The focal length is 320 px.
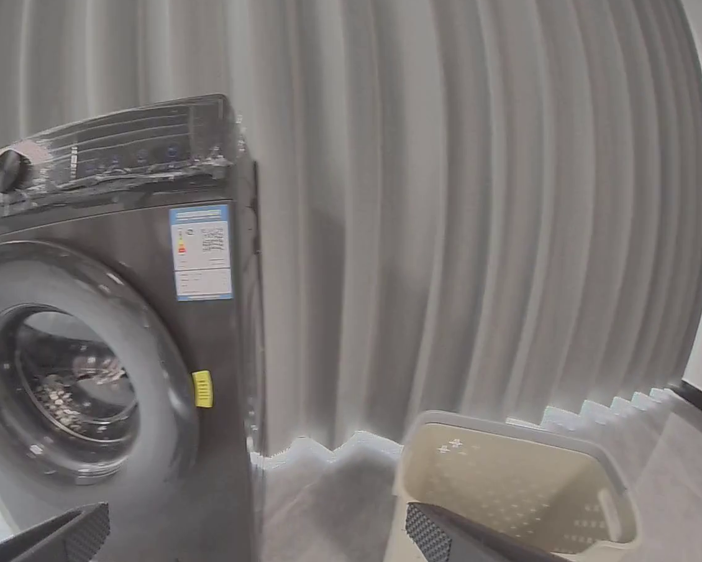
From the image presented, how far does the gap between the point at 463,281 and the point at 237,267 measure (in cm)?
73.8

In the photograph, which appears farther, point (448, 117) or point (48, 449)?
point (448, 117)

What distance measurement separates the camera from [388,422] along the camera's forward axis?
0.983 meters

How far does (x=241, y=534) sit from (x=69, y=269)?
1.675 feet

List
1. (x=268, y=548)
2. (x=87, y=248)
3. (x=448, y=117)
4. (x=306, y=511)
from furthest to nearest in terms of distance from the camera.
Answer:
(x=448, y=117)
(x=306, y=511)
(x=268, y=548)
(x=87, y=248)

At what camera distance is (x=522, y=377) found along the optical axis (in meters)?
1.075

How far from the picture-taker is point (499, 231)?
905 mm

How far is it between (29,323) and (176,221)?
31.7cm

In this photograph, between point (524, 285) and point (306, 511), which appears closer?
point (306, 511)

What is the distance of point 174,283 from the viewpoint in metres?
0.340

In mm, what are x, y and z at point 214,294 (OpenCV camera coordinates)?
(-158, 13, 354)

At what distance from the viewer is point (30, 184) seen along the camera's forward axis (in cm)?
27.0

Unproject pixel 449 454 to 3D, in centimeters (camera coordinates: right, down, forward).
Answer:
(20.9, 32.6, 58.4)

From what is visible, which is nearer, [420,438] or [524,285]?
[420,438]

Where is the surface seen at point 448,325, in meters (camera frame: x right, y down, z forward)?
(0.285, 0.122, 0.953)

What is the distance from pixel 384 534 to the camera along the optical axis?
63.2 centimetres

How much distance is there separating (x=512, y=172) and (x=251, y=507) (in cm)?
104.4

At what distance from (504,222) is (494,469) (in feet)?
2.123

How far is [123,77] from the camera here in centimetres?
64.6

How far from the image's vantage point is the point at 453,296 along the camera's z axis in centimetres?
94.5

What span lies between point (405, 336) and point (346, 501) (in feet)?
1.579

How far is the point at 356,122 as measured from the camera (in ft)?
2.550

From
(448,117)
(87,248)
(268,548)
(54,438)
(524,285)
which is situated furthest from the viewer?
(524,285)
